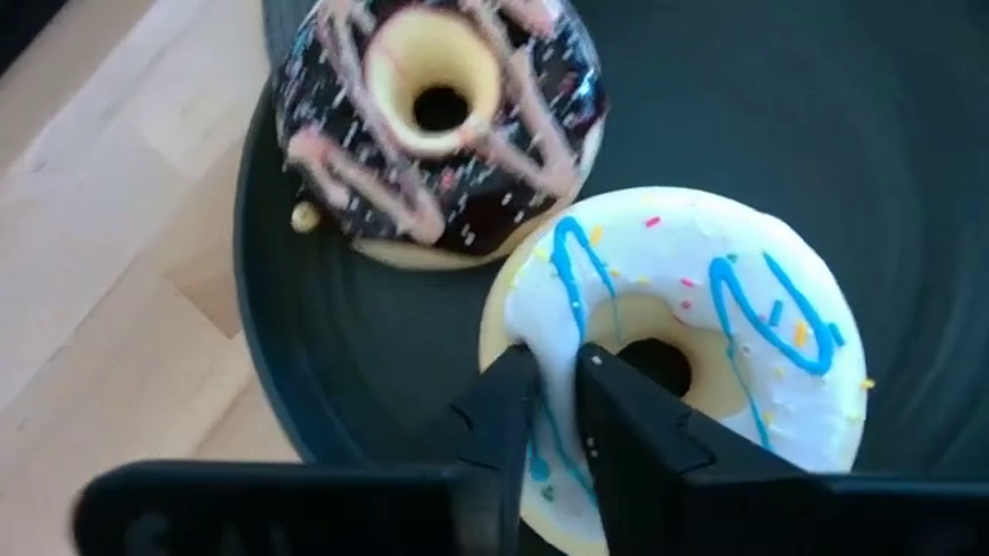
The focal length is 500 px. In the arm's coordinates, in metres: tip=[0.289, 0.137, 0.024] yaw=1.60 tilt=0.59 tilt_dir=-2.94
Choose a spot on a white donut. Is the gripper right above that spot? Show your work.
White donut: at (697, 355)
Going straight down, the gripper lands at: (547, 374)
Gap right in the picture ≈ 0.032 m
Gap up in the picture ≈ 0.003 m
Picture right, in the arm's axes = (cos(yaw), sin(yaw)) = (cos(1.60), sin(1.60)) = (-0.029, 1.000)
Picture up, in the arm's axes = (-sin(yaw), cos(yaw)) = (-1.000, -0.029)
Move = gap right × picture right + gap up × picture up = 0.032 × (-0.029, 1.000) + 0.003 × (-1.000, -0.029) = (-0.004, 0.032) m
Target = tip + move = (0.289, 0.137) + (-0.004, 0.032) = (0.285, 0.169) m
Length of the move = √((-0.004)² + 0.032²) = 0.032 m
Lined up (within 0.02 m)? 0.032 ≥ 0.02, so no
